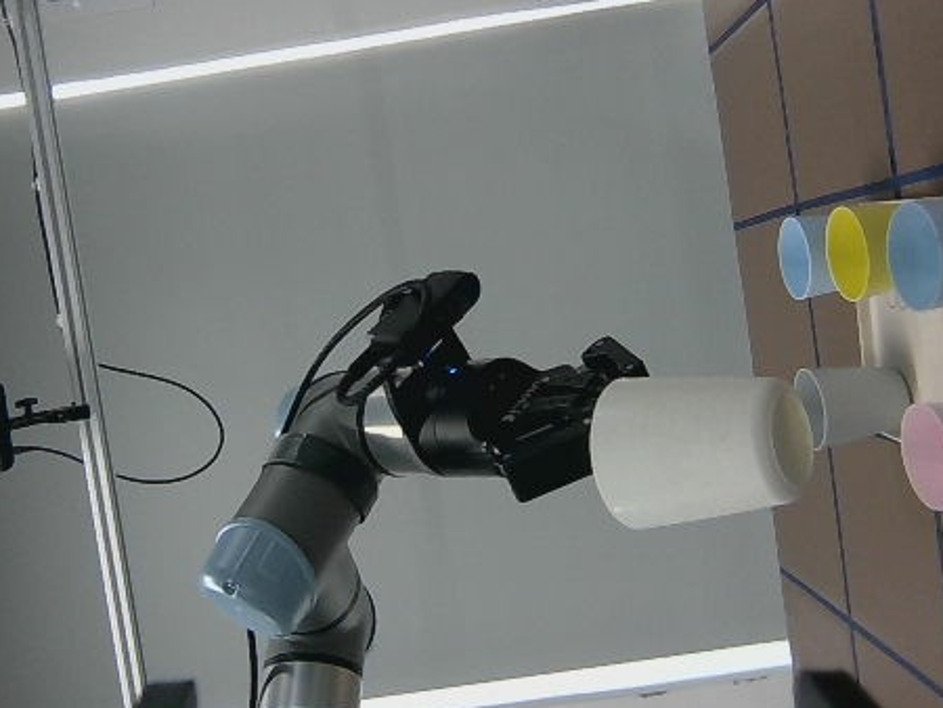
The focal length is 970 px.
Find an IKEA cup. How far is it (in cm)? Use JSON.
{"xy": [856, 231], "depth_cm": 76.1}
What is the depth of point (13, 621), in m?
2.407
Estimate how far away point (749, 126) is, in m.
1.206
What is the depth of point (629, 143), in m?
2.216
